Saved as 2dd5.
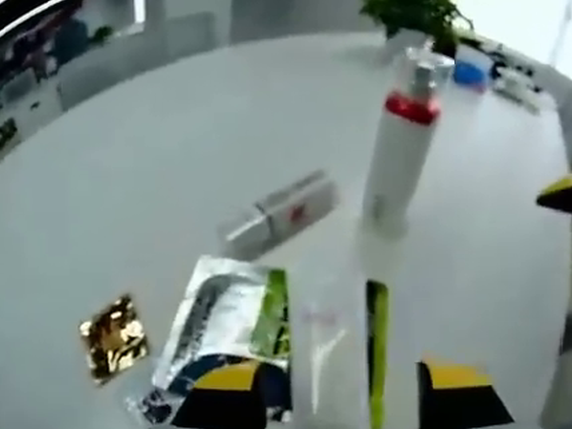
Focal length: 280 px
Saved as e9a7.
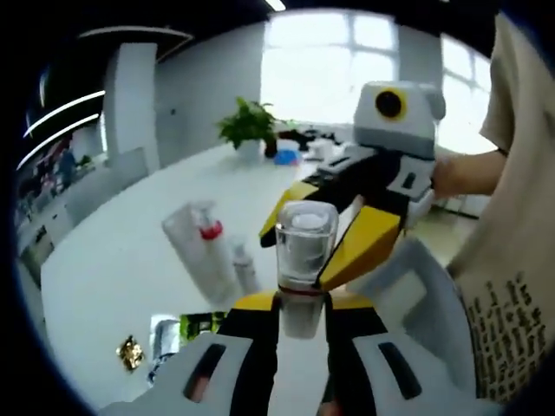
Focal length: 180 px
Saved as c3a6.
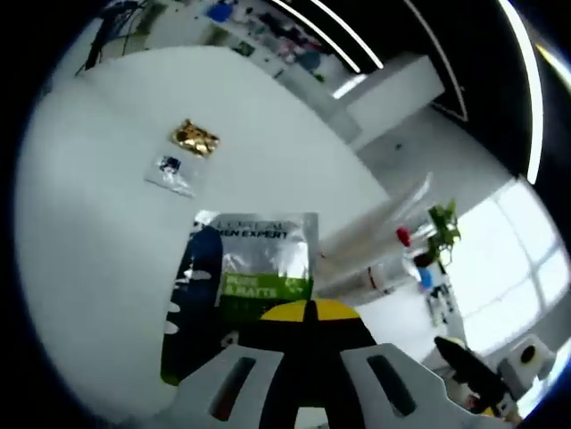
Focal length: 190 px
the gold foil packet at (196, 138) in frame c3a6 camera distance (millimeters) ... 206
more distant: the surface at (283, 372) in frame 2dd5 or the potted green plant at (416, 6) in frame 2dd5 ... potted green plant at (416, 6) in frame 2dd5
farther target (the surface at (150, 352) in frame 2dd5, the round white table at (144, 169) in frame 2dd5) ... round white table at (144, 169) in frame 2dd5
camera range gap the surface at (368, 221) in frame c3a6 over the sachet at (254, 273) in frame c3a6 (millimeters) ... 60
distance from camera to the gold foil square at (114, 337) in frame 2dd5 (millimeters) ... 187
